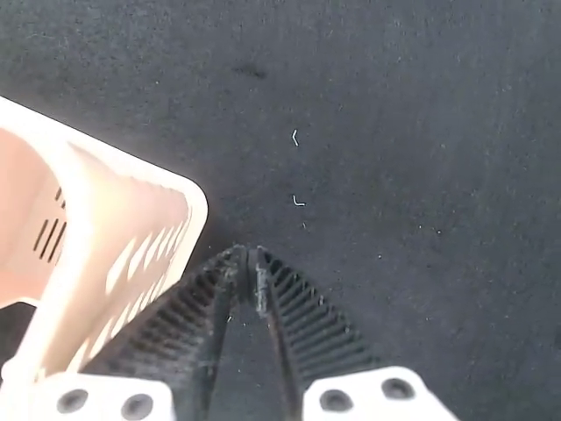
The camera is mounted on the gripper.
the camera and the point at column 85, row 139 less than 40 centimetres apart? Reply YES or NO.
YES
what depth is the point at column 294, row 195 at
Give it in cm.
22.2 centimetres
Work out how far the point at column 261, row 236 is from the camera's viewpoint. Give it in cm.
22.0 centimetres
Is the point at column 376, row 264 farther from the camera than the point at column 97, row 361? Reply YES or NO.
YES
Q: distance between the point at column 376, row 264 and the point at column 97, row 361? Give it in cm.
16.9 centimetres
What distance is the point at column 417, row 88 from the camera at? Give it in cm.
22.7 centimetres
